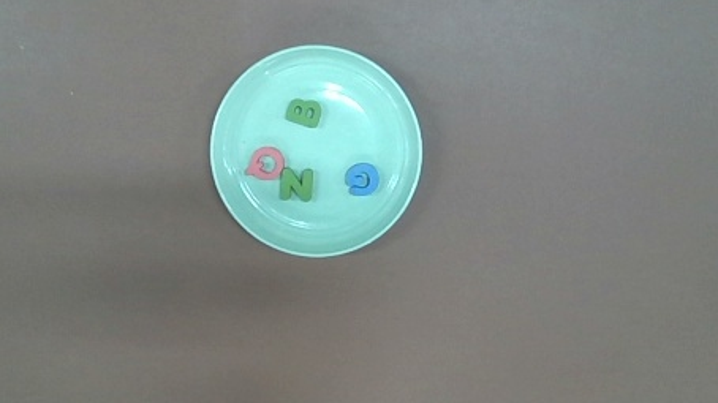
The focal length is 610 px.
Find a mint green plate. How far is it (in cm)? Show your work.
Pixel: (317, 150)
Edge pixels: (211, 151), (421, 151)
Span in pixels = 421 - 211 = 210 px
Actual span ≈ 19.7 cm
Depth = focal length × actual span / span in pixels = 610 × 19.7 / 210 = 57.2 cm
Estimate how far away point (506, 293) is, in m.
0.616
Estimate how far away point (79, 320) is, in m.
0.644
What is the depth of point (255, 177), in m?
0.599
